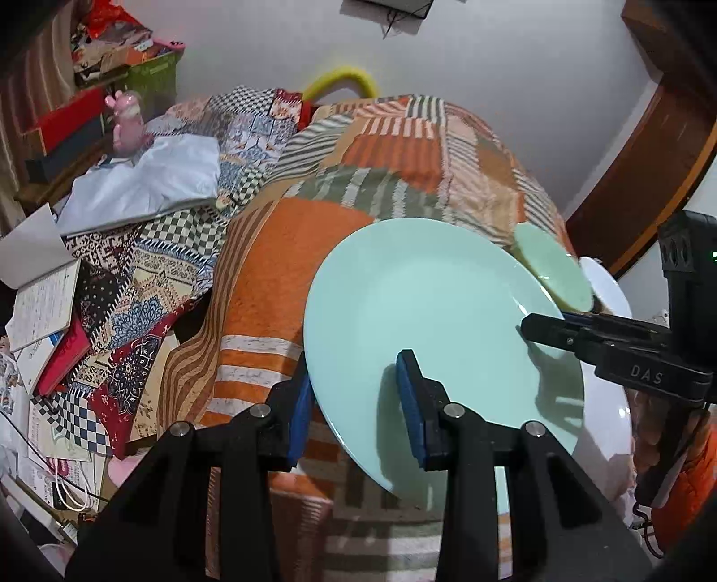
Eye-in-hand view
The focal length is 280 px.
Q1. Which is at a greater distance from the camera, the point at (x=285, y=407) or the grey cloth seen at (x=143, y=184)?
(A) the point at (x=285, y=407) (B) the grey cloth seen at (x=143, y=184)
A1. B

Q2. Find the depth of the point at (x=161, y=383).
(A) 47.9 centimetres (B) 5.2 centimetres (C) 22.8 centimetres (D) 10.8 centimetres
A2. C

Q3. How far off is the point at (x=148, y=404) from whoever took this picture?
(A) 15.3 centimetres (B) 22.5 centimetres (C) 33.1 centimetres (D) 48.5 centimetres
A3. B

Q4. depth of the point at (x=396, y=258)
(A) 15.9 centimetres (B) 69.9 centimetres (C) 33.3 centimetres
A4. A

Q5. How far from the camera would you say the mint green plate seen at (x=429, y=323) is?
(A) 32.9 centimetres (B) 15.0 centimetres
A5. B

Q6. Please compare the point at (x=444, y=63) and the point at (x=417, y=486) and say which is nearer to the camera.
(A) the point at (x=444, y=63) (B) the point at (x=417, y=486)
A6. B

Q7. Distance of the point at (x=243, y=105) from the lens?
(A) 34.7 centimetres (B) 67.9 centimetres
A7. B

